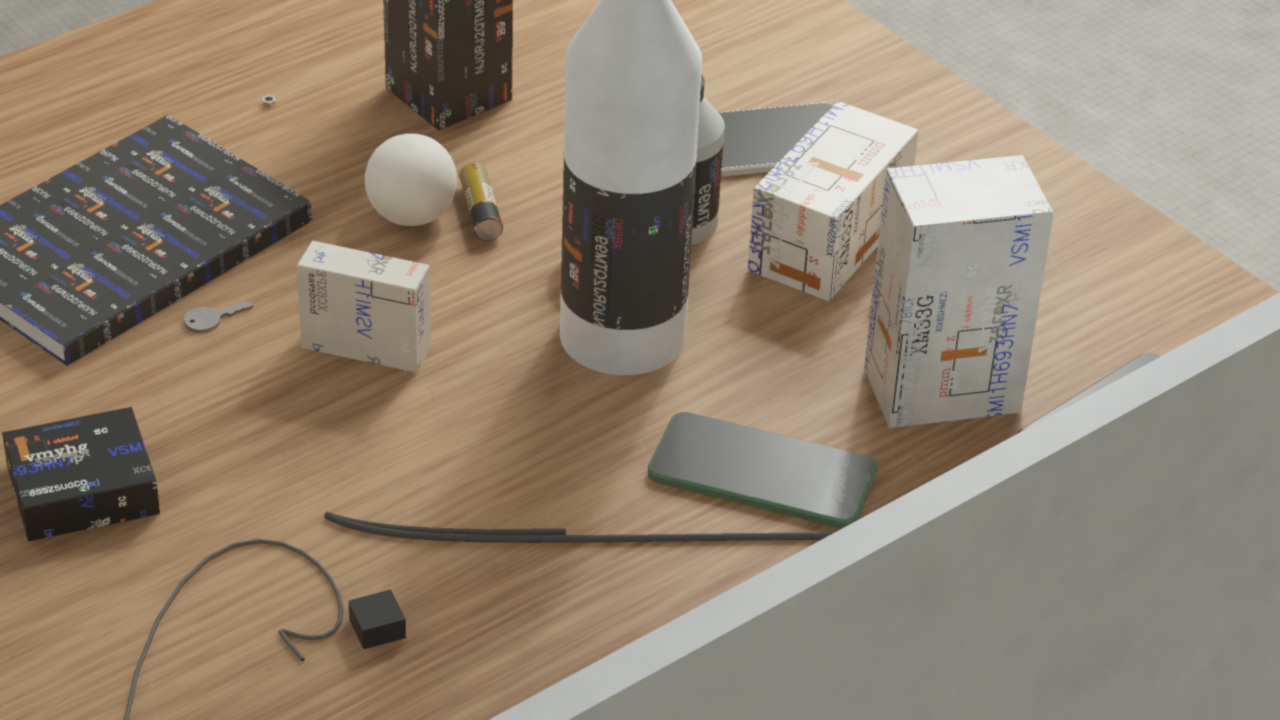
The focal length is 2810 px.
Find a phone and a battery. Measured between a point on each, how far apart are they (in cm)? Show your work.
Phone: at (763, 469), depth ≈ 184.9 cm
Battery: at (481, 201), depth ≈ 204.2 cm
Offset in the image plane ≈ 27.1 cm
Depth offset = 204.2 − 184.9 = 19.3 cm
Total distance = √(offset in the image plane² + depth offset²) = √(27.1² + 19.3²) = 33.3 cm
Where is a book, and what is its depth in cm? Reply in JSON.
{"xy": [133, 235], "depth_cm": 200.2}
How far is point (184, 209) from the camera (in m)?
2.027
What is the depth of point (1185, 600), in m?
1.525
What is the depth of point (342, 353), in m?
1.932
